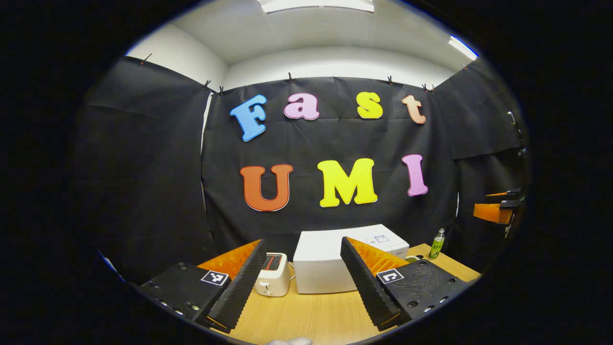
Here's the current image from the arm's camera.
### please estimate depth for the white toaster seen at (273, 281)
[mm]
381 millimetres.

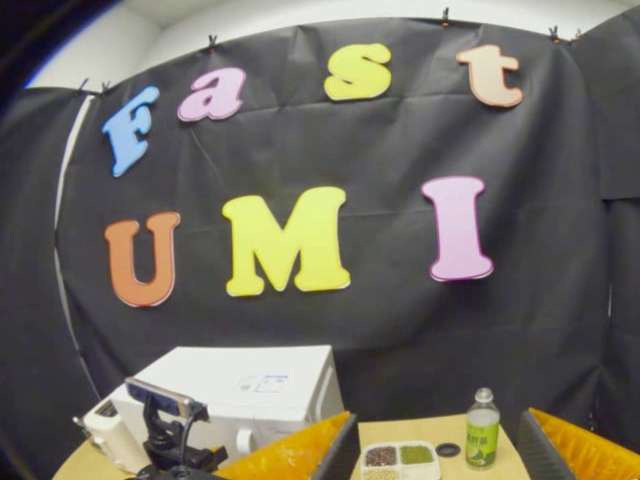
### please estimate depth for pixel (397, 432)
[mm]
594 millimetres.

